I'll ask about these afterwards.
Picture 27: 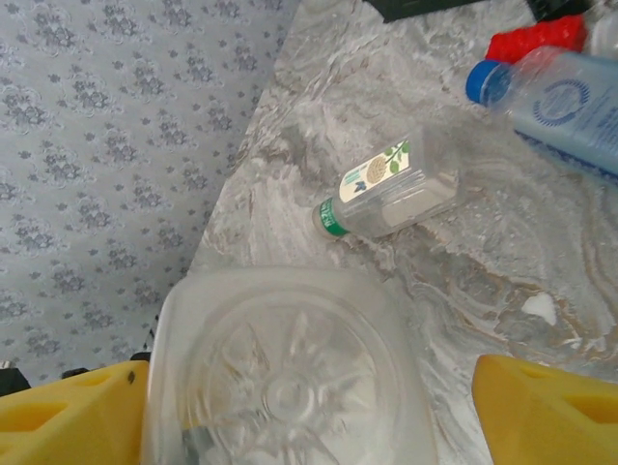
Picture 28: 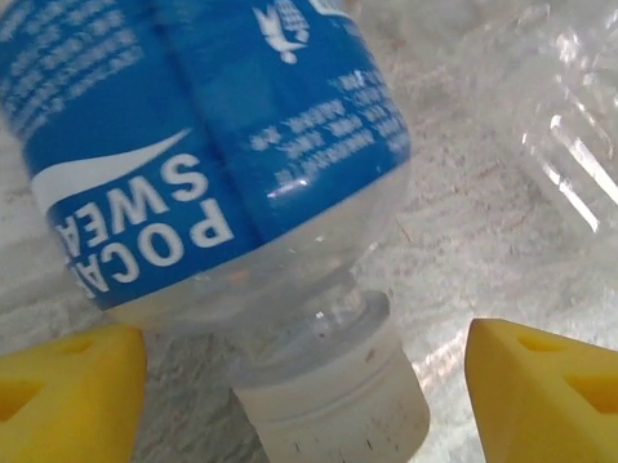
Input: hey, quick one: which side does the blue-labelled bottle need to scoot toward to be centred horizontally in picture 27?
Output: left
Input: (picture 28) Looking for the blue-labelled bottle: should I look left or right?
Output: left
